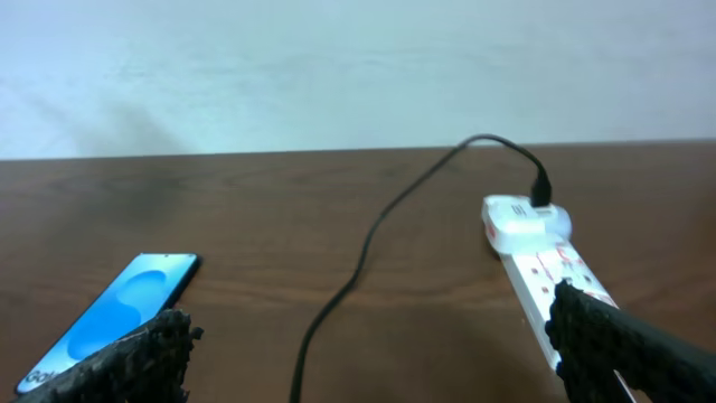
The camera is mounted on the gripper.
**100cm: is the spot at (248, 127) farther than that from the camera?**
no

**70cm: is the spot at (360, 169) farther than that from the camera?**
no

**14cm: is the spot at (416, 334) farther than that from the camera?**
yes

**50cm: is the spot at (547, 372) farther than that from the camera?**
no

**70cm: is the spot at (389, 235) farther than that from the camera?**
no

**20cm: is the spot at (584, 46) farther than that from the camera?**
yes

